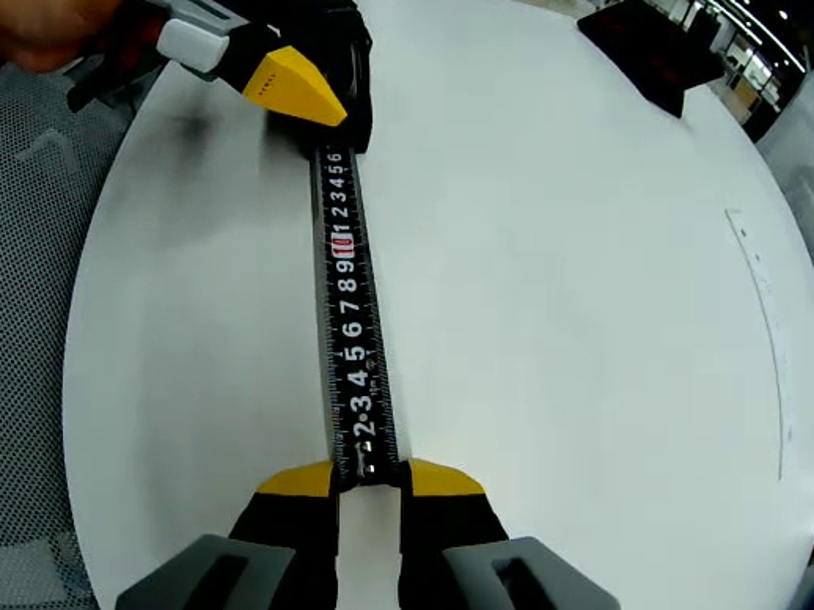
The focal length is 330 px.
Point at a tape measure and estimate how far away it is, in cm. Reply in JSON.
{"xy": [359, 398], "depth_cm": 11.4}
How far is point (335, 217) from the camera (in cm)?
14.5
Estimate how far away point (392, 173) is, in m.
0.18
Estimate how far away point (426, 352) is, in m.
0.14
